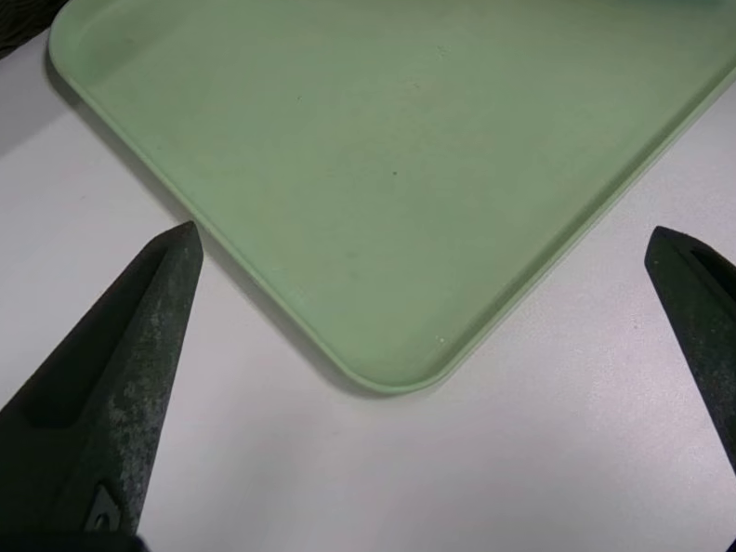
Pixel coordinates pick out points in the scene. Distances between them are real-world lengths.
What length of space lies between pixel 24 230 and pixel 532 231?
0.810ft

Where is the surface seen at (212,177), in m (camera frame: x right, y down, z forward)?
(-0.077, -0.049, 0.297)

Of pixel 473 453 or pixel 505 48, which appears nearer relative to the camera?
pixel 473 453

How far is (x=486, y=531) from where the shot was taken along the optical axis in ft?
0.847

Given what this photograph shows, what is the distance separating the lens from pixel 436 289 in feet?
0.936

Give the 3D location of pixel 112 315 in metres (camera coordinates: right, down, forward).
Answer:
(-0.038, 0.006, 0.090)

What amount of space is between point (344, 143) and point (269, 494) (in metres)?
0.170

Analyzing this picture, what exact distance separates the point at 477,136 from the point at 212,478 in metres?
0.208

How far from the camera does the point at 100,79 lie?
0.310m

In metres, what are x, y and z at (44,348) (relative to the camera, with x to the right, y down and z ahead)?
(-0.147, 0.033, 0.272)

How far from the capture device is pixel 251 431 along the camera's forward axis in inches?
10.47

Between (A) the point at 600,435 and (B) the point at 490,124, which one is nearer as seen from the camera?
(A) the point at 600,435

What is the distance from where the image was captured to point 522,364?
27.9cm

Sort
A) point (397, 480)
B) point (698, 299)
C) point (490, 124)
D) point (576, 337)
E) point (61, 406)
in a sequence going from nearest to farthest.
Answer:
point (61, 406) < point (698, 299) < point (397, 480) < point (576, 337) < point (490, 124)

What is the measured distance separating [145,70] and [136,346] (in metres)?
0.267

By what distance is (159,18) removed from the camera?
0.321m

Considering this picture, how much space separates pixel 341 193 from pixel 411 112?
59 millimetres

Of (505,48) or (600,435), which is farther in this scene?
(505,48)

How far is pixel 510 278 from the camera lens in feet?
0.947

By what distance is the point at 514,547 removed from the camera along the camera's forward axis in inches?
10.10

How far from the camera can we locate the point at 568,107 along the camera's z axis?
0.316 metres

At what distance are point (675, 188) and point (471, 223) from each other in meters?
0.111

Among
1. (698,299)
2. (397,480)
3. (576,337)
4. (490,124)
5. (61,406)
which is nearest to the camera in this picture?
(61,406)
